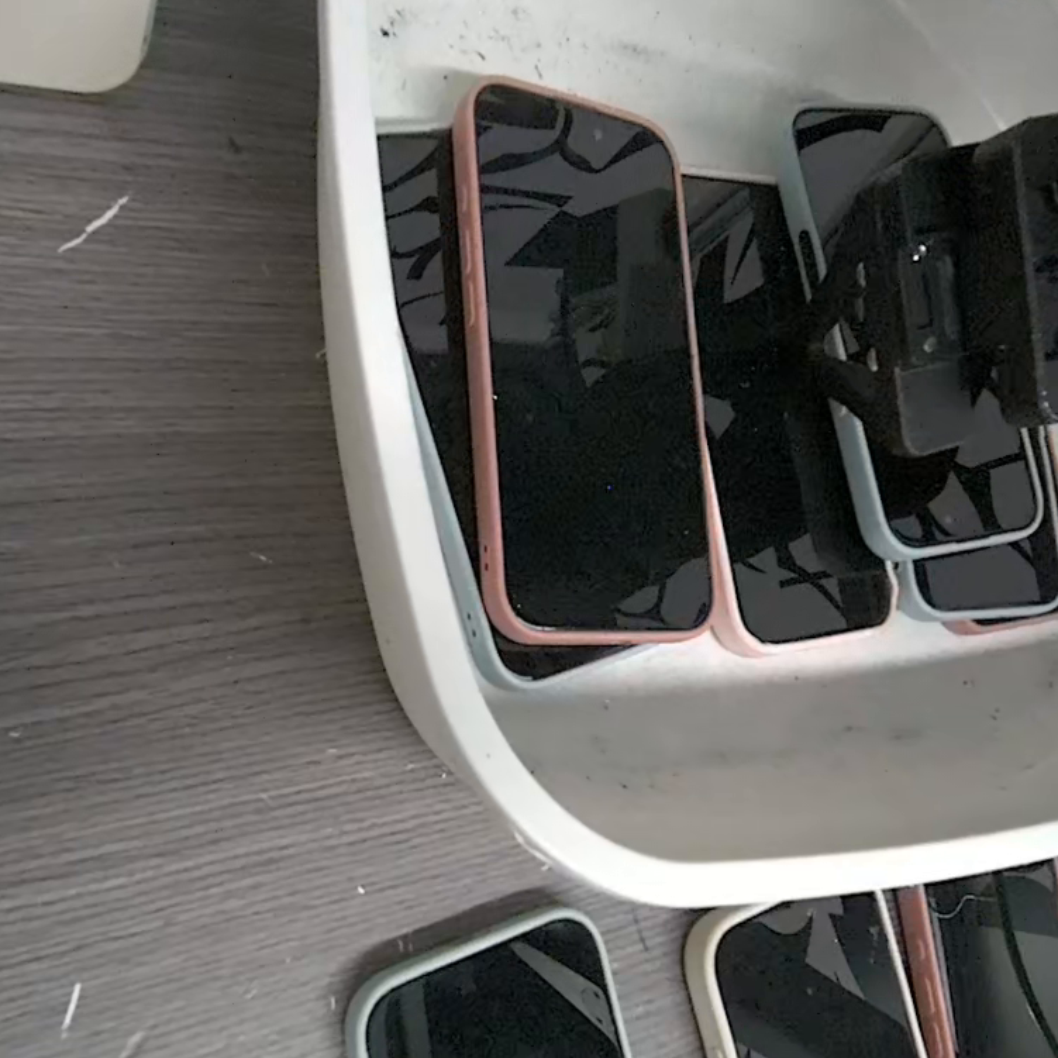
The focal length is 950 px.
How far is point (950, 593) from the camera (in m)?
0.329
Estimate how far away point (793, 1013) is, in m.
0.283
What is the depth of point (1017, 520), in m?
0.334
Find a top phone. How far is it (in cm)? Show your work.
Pixel: (585, 379)
Edges: (570, 98), (607, 643)
Size in pixels = sqrt((607 - 570)^2 + (643 - 98)^2) = 546 px
Real size: about 15.0 cm
Distance = focal length * real size / size in pixels = 950 * 15.0 / 546 = 26.1 cm
